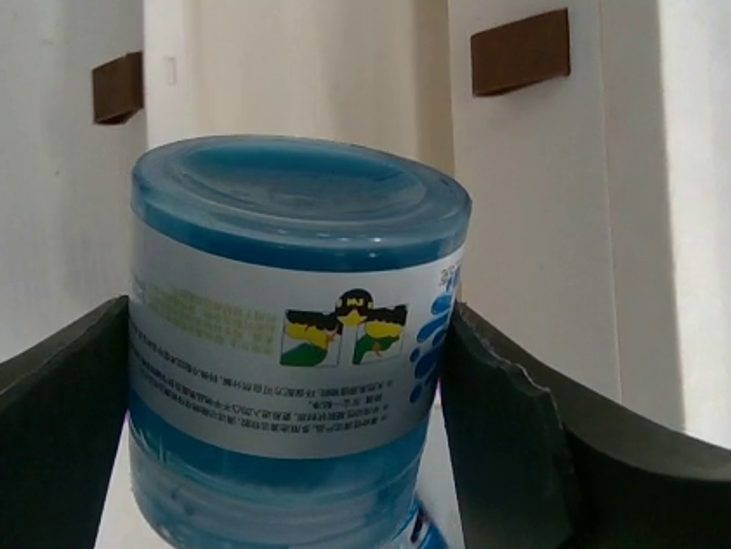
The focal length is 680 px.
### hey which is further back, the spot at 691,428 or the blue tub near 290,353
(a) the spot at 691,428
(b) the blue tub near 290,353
a

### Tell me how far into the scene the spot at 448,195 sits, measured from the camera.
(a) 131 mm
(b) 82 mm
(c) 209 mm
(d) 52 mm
a

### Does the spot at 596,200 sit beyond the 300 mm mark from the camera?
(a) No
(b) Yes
a

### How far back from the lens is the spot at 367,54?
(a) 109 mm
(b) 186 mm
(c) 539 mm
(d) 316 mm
d

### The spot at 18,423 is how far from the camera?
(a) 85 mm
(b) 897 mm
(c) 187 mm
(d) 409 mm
a

